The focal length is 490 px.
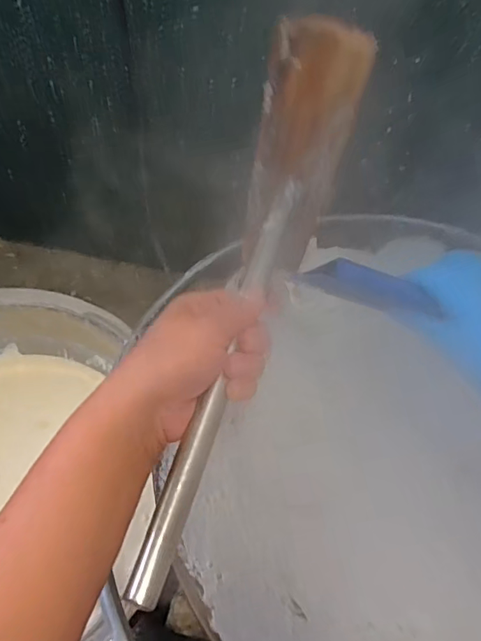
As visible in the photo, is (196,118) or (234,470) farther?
(196,118)

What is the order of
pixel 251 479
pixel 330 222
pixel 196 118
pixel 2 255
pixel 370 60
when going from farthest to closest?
pixel 2 255 → pixel 196 118 → pixel 330 222 → pixel 251 479 → pixel 370 60

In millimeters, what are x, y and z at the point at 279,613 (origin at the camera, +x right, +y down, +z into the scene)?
(33, 248, 410)

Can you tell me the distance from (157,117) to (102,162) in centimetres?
19.2

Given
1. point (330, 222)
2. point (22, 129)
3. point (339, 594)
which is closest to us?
point (339, 594)

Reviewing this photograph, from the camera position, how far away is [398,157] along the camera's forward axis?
917mm

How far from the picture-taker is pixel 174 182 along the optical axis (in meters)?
1.039

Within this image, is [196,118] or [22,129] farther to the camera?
[22,129]

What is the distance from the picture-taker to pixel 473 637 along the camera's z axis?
0.411m

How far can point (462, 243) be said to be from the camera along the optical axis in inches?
26.72

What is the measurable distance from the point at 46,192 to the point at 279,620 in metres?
1.063

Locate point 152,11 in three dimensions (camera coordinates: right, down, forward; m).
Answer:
(-0.142, -0.498, 0.781)

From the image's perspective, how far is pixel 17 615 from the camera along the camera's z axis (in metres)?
0.222

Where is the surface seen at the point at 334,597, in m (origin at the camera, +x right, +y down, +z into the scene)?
(0.082, 0.241, 0.422)

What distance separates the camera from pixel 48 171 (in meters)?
1.105

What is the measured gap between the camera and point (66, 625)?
0.239m

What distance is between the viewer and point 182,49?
2.704ft

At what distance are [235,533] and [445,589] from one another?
0.636ft

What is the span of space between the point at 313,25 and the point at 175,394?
218mm

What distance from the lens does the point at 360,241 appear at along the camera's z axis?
26.13 inches

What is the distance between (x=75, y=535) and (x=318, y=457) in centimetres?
29.6

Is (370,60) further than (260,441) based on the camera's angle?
No

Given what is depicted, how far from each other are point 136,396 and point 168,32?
2.499 feet
